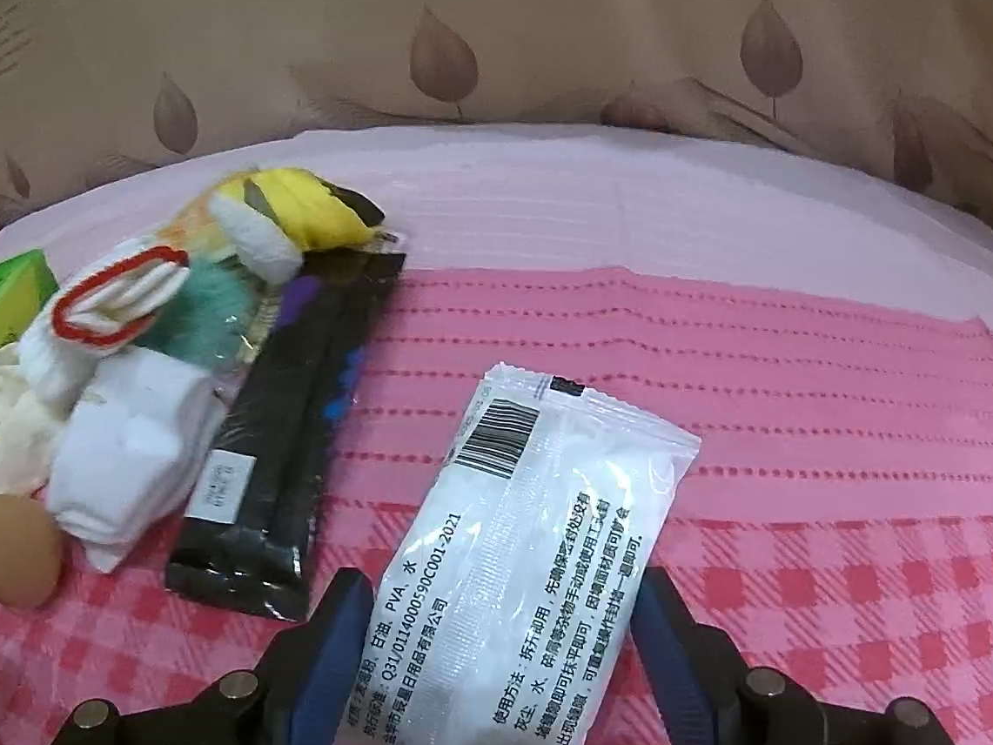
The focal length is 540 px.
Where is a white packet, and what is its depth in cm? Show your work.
Position in the image: (506, 593)
Opposite edges: (393, 560), (620, 641)
Size in pixels = √((620 - 393)² + (641 - 560)²) = 241 px
True size ≈ 5.2 cm
Depth = focal length · true size / size in pixels = 540 · 5.2 / 241 = 11.7 cm
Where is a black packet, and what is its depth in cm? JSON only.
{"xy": [259, 486], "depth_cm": 15.6}
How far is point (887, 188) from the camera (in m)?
0.331
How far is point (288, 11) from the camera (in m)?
0.303
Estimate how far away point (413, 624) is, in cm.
10.8
